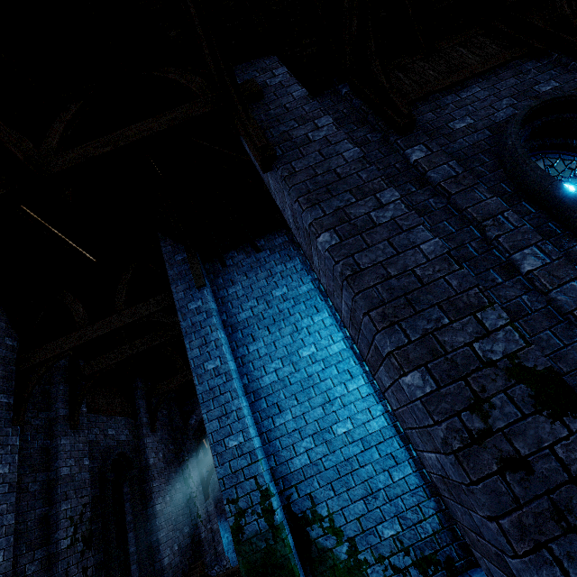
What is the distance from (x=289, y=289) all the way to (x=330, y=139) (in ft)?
12.0

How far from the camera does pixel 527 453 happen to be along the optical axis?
191 centimetres

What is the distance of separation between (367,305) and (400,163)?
2.47 meters

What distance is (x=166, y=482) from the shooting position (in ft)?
35.9

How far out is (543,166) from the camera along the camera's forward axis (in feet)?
13.3

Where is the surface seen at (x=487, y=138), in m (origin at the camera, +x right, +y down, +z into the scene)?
(2.71, -2.04, 3.93)

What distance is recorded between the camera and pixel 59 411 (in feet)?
25.8

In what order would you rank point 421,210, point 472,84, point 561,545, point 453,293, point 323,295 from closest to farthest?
point 561,545
point 453,293
point 421,210
point 472,84
point 323,295

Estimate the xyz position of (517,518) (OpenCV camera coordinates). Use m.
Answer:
(1.40, 1.41, 1.77)

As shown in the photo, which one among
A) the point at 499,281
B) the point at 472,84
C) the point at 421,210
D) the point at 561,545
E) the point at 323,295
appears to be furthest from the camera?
the point at 323,295

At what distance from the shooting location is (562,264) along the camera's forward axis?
2902mm

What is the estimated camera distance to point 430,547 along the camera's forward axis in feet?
14.3

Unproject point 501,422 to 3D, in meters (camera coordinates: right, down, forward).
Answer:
(1.48, 0.93, 2.01)

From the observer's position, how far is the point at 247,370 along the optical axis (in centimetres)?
598

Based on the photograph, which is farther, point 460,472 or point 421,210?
point 421,210

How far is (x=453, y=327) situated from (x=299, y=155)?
2.61m

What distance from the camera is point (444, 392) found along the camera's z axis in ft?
7.04

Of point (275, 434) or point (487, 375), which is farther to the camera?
point (275, 434)

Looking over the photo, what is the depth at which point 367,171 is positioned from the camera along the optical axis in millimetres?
3285

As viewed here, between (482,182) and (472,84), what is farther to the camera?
(472,84)

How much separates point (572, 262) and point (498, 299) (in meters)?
0.90

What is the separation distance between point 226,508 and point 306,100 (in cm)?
640

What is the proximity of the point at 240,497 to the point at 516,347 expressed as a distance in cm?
466
